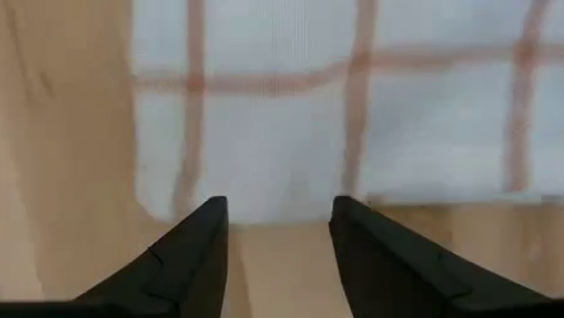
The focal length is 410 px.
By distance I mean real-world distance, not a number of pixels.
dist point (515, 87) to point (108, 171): 15.1 cm
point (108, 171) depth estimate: 16.0 cm
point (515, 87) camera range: 14.3 cm
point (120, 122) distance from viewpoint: 15.6 cm
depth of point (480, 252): 15.4 cm
